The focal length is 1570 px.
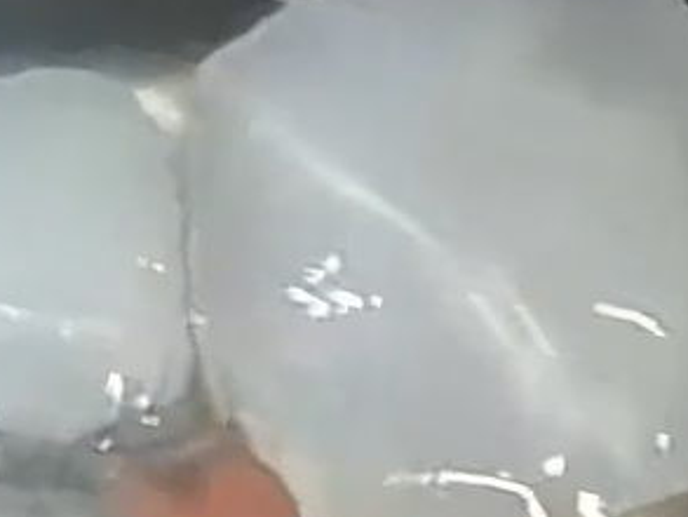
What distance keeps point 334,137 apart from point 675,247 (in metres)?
0.142

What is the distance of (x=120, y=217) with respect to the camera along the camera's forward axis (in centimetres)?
63.5

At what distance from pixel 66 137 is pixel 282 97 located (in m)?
0.091

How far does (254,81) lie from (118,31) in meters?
0.082

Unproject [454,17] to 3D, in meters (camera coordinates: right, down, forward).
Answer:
(0.044, -0.097, 0.634)

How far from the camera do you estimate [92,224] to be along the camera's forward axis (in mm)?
637

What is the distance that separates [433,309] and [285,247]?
64 millimetres

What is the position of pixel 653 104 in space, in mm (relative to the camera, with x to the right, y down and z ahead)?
(123, -61, 632)

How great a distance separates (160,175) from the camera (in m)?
0.633

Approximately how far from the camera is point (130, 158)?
63.6 cm

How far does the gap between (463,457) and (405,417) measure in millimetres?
28

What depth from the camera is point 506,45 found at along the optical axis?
63.4cm

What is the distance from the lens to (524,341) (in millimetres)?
631

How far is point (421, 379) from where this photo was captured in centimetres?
62.9

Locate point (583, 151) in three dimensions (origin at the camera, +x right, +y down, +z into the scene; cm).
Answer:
(9.6, -4.3, 63.6)

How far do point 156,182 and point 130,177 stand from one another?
11 millimetres

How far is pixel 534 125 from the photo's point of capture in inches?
25.07

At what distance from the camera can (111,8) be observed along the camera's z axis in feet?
2.213
